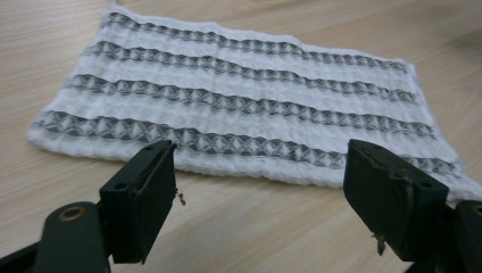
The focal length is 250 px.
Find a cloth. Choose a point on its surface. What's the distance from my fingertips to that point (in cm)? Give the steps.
Where the fingertips would meet: at (262, 153), depth ≈ 11.4 cm
Cloth: at (262, 99), depth ≈ 17.2 cm
Ahead = object depth - fingertip depth = 17.2 - 11.4 = 5.8 cm
Right of the fingertips ≈ 0.5 cm
Down from the fingertips ≈ -3.3 cm
Straight-line distance = sqrt(ahead^2 + right^2 + down^2) = sqrt(5.8^2 + 0.5^2 + (-3.3)^2) = 6.7 cm
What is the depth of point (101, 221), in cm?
6.5
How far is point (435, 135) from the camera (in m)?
0.183
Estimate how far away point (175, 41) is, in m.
0.200
